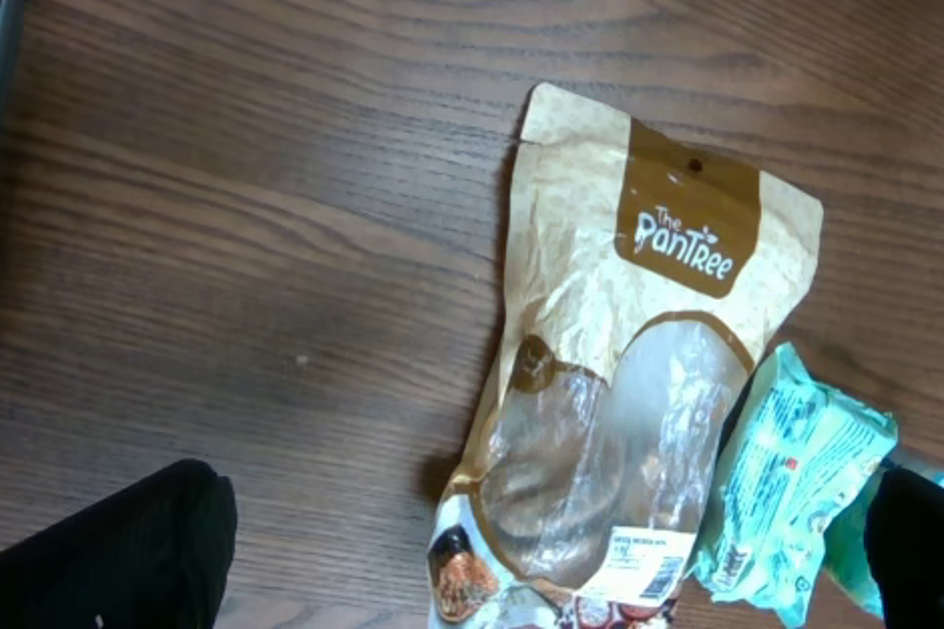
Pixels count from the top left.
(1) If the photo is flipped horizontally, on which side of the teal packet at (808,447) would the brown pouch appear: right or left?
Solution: Right
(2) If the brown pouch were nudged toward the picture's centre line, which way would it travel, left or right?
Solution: Left
